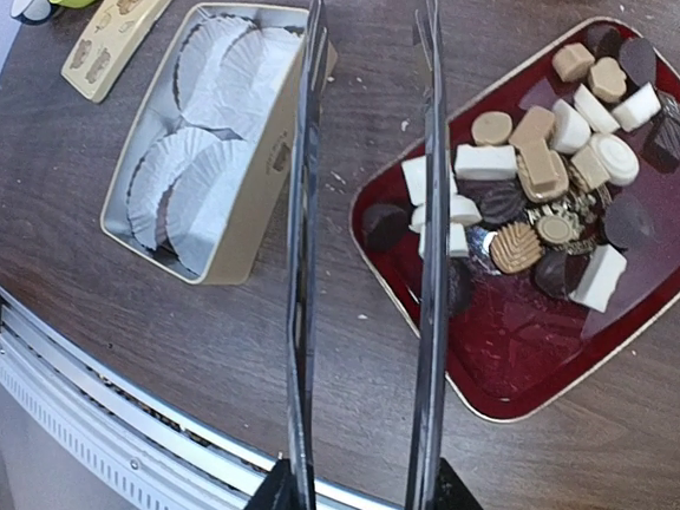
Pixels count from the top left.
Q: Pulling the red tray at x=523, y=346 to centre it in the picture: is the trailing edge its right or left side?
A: right
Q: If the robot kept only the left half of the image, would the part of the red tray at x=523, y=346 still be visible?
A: no
